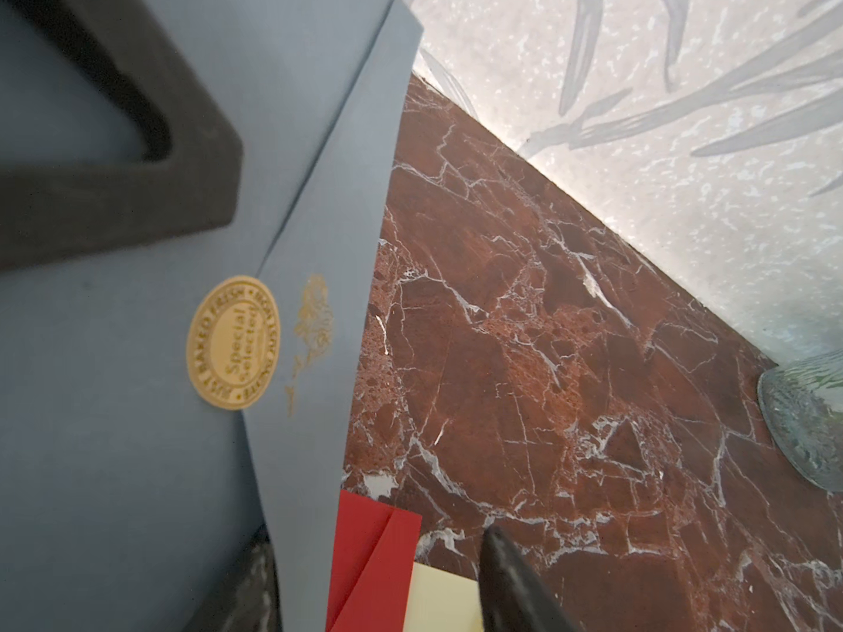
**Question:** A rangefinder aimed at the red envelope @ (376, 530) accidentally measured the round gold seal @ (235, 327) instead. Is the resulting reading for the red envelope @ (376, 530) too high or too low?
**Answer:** too low

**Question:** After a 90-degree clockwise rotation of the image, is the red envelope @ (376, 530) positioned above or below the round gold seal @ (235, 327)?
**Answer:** below

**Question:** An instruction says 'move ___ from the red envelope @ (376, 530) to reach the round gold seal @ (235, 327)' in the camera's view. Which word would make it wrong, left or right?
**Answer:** right

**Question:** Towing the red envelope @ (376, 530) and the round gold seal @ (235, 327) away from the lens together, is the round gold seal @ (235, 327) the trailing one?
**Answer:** yes

